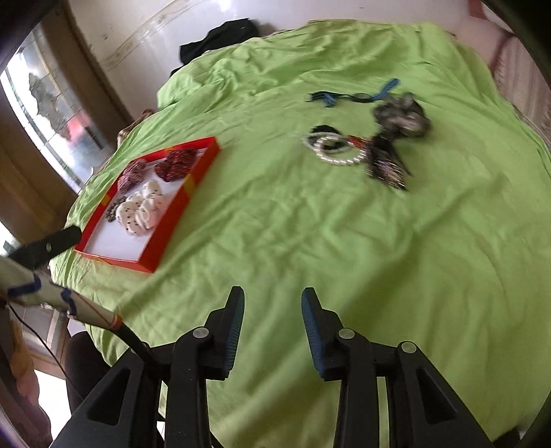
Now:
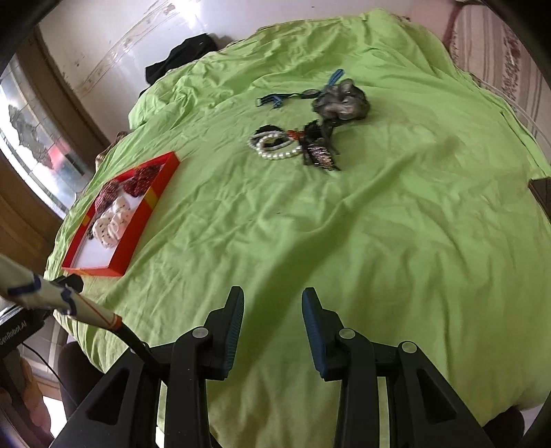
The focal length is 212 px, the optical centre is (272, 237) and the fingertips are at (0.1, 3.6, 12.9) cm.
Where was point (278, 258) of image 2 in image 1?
[358, 281]
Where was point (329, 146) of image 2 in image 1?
[401, 165]
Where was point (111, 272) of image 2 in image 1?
[140, 267]
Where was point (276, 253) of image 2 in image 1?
[355, 275]
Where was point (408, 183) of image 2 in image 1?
[467, 216]
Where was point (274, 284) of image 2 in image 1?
[355, 310]
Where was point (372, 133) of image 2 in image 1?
[432, 155]
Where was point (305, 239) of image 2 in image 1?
[385, 265]
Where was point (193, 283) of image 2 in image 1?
[251, 295]
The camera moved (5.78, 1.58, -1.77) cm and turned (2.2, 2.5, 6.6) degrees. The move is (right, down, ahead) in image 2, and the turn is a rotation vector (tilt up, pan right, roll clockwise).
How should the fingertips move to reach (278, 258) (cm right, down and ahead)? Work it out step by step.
In image 1: (358, 281)
Lens distortion: too large to triangulate
Depth by eye ≈ 16.3 cm
Right of the camera = (x - centre x) · depth / focal length = (278 - 272) · 16.3 / 212 = 0.5 cm
Down from the camera = (y - centre y) · depth / focal length = (258 - 237) · 16.3 / 212 = 1.6 cm
From the fingertips = (right, down, depth) - fingertips = (0.5, 1.6, 16.3) - (0.1, 3.6, 12.9) = (0.4, -2.0, 3.4) cm
If I closed now, would that point be between the fingertips? no
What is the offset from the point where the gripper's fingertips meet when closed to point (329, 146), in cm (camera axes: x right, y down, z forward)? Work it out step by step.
In image 1: (401, 165)
Lens distortion: too large to triangulate
Depth by eye ≈ 22.6 cm
Right of the camera ≈ 6.8 cm
Down from the camera ≈ -10.7 cm
From the fingertips = (right, down, depth) - fingertips = (6.8, -10.7, 22.6) - (0.1, 3.6, 12.9) = (6.7, -14.3, 9.7) cm
If I closed now, would that point be between the fingertips? no
